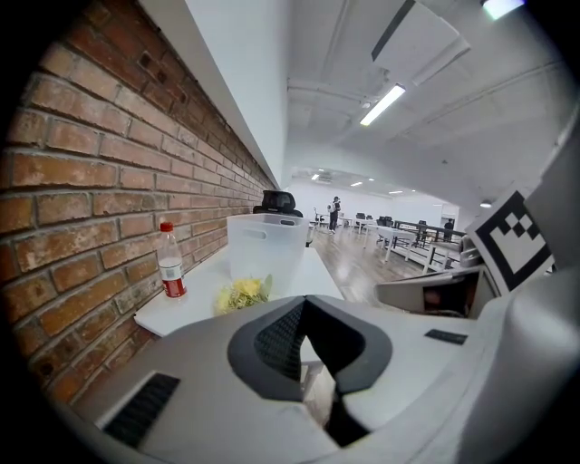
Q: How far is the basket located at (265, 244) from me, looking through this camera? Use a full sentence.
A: The basket located at (265, 244) appears at a camera distance of 39.1cm.
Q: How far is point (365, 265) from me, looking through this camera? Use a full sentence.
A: Point (365, 265) appears at a camera distance of 249.6cm.
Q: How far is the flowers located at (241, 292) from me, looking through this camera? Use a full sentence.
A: The flowers located at (241, 292) appears at a camera distance of 28.4cm.
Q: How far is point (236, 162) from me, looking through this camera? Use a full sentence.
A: Point (236, 162) appears at a camera distance of 81.0cm.
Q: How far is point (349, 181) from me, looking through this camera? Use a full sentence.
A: Point (349, 181) appears at a camera distance of 487.7cm.
